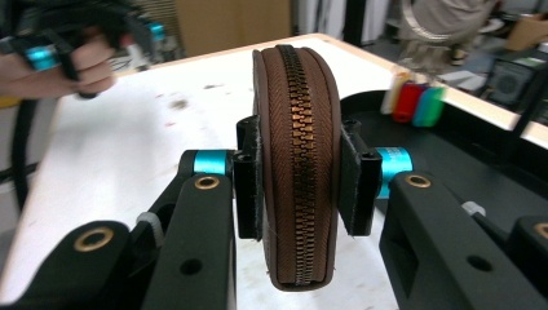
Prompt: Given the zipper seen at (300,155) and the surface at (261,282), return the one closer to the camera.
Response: the zipper seen at (300,155)

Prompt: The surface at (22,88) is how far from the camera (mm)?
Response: roughly 268 millimeters

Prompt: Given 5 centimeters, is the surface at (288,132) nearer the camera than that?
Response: no

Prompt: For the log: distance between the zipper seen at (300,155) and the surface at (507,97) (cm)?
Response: roughly 158.9 centimeters

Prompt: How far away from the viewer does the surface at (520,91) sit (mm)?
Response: roughly 1208 millimeters

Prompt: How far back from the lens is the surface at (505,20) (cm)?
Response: roughly 226.6 centimeters

